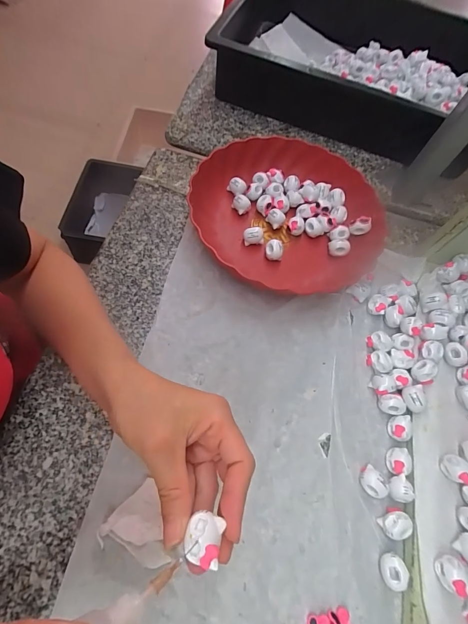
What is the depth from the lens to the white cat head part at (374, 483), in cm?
31.9
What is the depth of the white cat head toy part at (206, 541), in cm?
18.7
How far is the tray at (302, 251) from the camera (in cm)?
44.1
